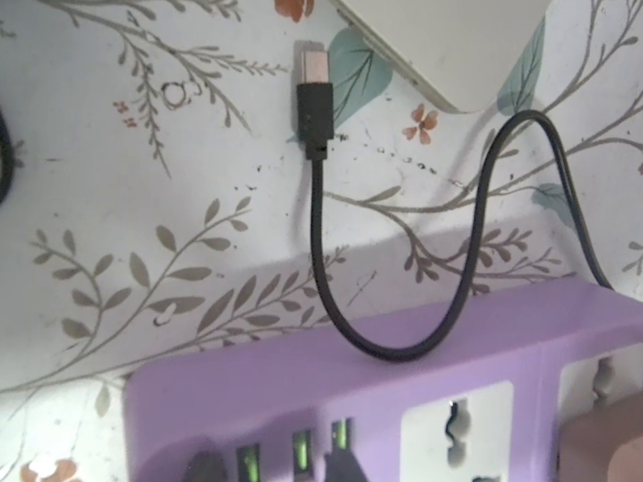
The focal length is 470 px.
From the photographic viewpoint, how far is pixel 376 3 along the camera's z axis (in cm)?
10.6

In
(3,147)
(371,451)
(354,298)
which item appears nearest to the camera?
(3,147)

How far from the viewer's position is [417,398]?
11.3 centimetres

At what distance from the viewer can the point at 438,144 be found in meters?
0.129

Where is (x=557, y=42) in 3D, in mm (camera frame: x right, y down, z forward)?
(67, -54, 137)

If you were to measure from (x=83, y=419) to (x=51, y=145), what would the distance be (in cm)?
6.0

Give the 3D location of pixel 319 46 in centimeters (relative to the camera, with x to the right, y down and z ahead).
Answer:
(-0.1, -4.4, 11.0)

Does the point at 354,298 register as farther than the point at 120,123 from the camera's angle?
Yes

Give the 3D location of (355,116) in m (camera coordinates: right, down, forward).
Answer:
(0.008, -0.030, 0.118)

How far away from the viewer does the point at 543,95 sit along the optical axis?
14.0 cm

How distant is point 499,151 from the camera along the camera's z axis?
13.8cm

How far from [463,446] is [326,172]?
0.237ft

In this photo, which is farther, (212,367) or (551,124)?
(551,124)

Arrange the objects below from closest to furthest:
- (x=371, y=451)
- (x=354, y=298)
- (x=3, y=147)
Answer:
(x=3, y=147) < (x=371, y=451) < (x=354, y=298)

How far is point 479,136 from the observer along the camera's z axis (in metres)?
0.134

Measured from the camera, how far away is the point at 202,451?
9.1cm

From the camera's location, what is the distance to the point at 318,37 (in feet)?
0.357

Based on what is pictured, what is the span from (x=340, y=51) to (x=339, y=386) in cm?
7.4

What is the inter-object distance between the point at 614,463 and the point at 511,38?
102 mm

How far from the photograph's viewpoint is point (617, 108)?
0.153m

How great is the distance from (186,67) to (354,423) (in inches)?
3.25

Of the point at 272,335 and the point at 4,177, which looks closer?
the point at 4,177

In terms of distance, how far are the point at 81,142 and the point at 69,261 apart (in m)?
0.025
